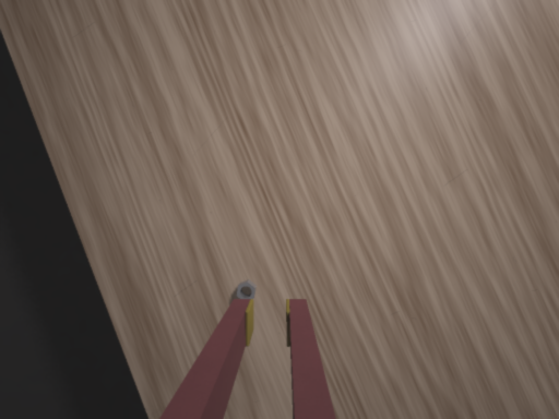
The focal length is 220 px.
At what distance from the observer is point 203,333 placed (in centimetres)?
25.6

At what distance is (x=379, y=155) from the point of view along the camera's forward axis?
25.6cm

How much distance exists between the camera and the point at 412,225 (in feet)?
0.83

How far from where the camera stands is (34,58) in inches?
10.63

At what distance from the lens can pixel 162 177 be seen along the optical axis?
0.26 metres

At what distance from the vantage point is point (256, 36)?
263 millimetres

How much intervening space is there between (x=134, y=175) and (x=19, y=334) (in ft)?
1.61

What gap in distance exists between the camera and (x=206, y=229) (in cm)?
25.9

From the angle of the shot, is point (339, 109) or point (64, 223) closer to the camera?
point (339, 109)

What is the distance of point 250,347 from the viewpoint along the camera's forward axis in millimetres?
254

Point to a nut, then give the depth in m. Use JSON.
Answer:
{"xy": [241, 294], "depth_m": 0.250}

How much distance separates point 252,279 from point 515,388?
0.31 meters

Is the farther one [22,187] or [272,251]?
[22,187]

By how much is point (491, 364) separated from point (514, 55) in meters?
0.35

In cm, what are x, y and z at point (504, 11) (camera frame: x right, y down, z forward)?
(25.7, -22.6, 25.5)

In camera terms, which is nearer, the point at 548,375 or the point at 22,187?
the point at 548,375

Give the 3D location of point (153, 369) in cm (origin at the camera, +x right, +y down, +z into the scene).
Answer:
(-14.4, 18.3, 25.7)

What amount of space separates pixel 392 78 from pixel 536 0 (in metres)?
0.18
